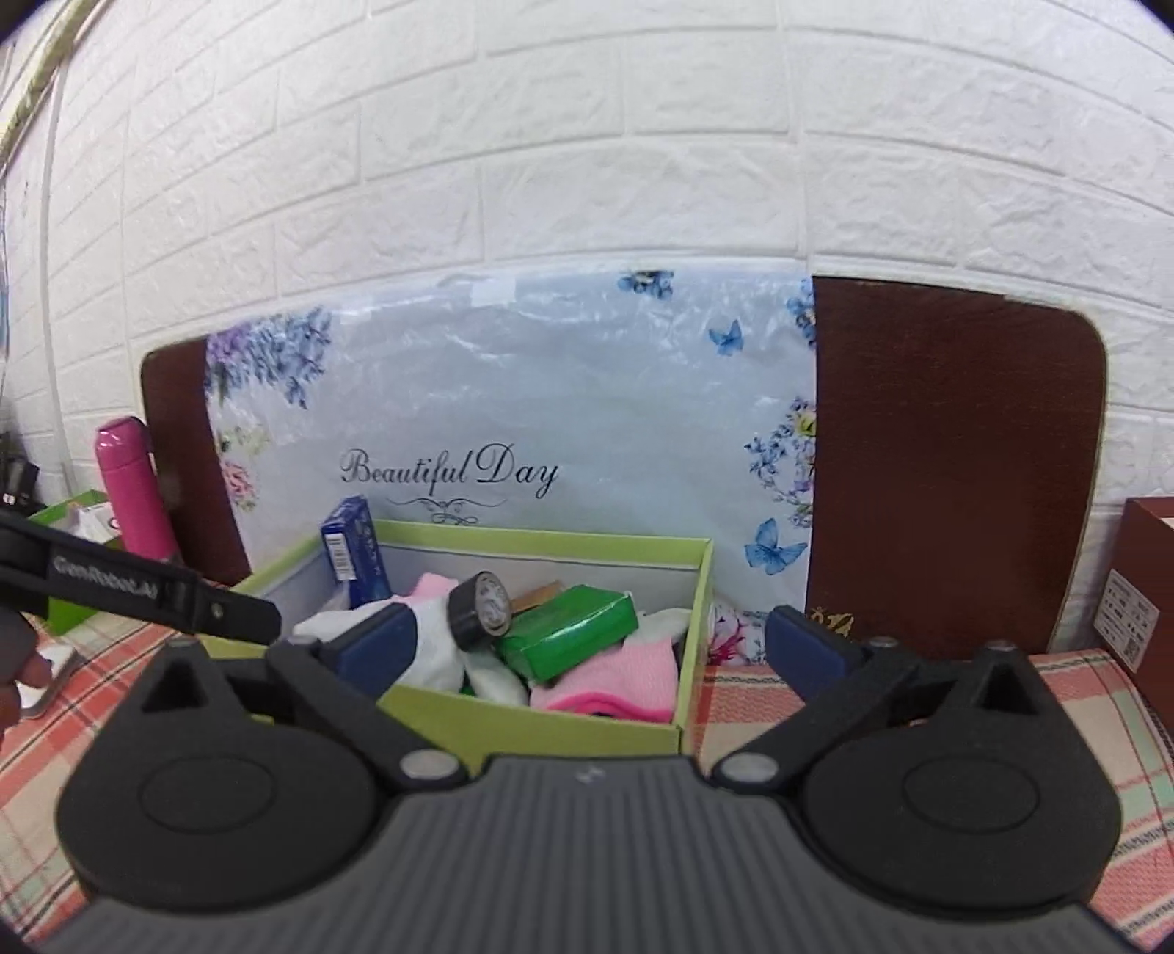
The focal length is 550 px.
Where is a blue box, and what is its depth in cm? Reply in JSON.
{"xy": [348, 531], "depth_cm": 33.7}
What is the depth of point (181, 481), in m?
0.464
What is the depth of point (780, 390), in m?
0.292
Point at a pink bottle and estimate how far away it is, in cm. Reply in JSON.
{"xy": [124, 442], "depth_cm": 40.3}
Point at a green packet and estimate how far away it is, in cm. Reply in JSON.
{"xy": [560, 634], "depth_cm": 25.1}
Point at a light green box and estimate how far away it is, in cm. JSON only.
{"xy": [666, 571], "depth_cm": 33.2}
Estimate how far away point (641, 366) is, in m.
0.307
